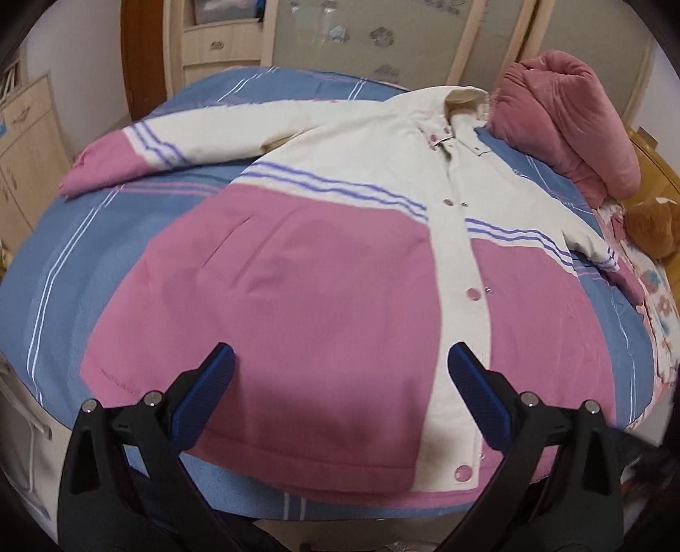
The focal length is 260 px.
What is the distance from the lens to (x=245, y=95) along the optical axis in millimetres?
500

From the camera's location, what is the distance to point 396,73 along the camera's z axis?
836mm

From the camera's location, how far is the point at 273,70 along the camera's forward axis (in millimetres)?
653

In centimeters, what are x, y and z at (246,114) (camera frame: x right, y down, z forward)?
(-15.6, -25.9, 34.8)

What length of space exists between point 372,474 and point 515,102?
1025mm

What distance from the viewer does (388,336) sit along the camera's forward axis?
7.38 inches

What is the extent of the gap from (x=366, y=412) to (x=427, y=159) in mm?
415

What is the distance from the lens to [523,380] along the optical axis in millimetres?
181

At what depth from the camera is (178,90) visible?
89.4cm

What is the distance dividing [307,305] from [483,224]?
277mm

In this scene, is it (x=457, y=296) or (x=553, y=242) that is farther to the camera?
(x=553, y=242)

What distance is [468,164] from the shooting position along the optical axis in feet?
1.414

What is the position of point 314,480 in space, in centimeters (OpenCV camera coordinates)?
(-1.6, 12.2, 11.6)

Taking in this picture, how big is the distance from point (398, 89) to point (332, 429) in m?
0.926

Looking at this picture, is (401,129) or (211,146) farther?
(401,129)

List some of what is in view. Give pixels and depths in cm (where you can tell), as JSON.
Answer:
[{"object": "rolled pink quilt", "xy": [565, 114]}, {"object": "low cabinet", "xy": [25, 140]}, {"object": "blue striped bedsheet", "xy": [85, 254]}, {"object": "wardrobe", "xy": [382, 25]}, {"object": "large hooded jacket", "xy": [322, 276], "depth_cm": 20.1}, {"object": "brown plush toy", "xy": [650, 224]}]

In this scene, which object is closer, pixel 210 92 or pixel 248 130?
pixel 248 130

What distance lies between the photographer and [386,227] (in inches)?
10.19
